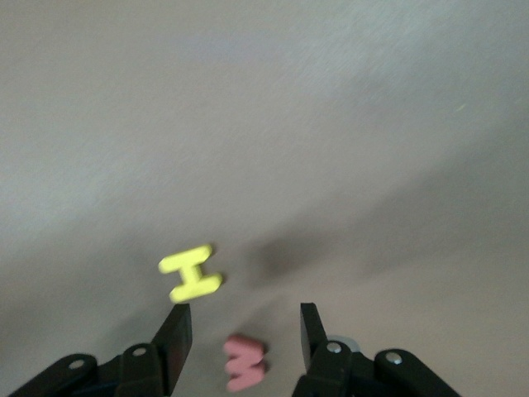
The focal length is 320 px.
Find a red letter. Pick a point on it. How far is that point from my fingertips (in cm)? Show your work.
Where the fingertips would meet: pixel (245, 316), depth ≈ 16.4 cm
Red letter: pixel (245, 362), depth ≈ 21.0 cm
Ahead = object depth - fingertip depth = 21.0 - 16.4 = 4.6 cm
Right of the fingertips ≈ -0.3 cm
Down from the fingertips ≈ 4.8 cm
Distance = √(ahead² + right² + down²) = √(4.6² + (-0.3)² + 4.8²) = 6.7 cm
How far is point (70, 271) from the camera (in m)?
0.21
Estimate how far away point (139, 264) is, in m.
0.21
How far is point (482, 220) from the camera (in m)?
0.19
